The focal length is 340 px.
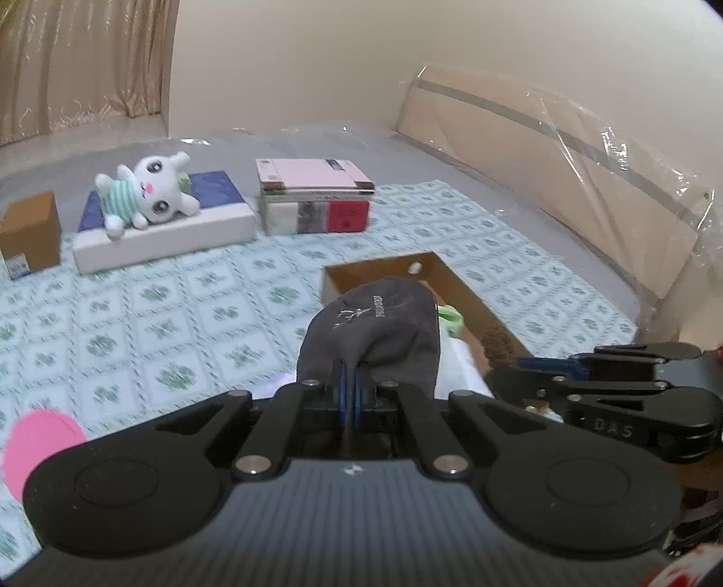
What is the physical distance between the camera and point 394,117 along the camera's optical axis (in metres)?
1.678

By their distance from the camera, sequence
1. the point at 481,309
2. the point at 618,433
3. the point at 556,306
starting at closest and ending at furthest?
the point at 618,433, the point at 481,309, the point at 556,306

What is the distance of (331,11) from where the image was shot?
1118 millimetres

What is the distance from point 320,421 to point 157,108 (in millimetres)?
2052

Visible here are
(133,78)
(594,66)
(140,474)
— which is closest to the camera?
(140,474)

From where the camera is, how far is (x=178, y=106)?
1.071m

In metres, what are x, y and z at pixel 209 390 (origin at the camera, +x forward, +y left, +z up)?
(0.369, 0.173, -0.126)

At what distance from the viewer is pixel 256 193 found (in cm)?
79.2

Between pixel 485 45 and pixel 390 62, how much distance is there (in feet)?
1.623

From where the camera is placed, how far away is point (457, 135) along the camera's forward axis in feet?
4.720

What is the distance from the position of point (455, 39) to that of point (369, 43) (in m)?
0.451

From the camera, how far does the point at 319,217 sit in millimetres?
681

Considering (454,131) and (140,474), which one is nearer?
(140,474)

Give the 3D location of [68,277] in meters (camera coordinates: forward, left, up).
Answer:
(0.446, 0.509, 0.015)

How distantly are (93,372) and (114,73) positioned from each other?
74.81 inches

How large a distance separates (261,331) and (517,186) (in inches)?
48.69

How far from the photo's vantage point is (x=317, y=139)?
1.317m

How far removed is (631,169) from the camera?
84.5 centimetres

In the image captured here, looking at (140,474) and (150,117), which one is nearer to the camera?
(140,474)

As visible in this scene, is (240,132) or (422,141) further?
(422,141)

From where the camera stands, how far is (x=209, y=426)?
0.072m

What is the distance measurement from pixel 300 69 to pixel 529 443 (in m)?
1.566

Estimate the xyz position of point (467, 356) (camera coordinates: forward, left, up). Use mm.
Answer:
(444, -160, -97)
